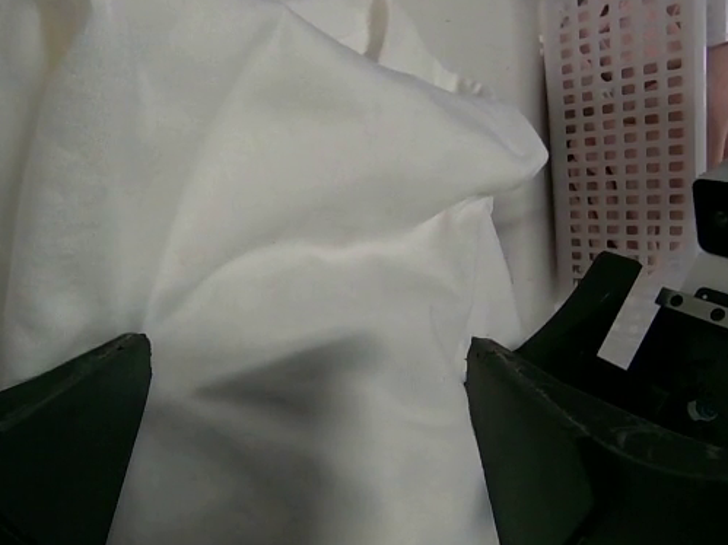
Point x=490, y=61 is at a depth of 0.359 metres.
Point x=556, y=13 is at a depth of 0.416 metres.
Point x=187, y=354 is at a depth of 0.163 metres.
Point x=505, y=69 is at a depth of 0.378 metres.
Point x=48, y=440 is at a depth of 0.095 metres.
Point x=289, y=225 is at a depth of 0.185 metres.
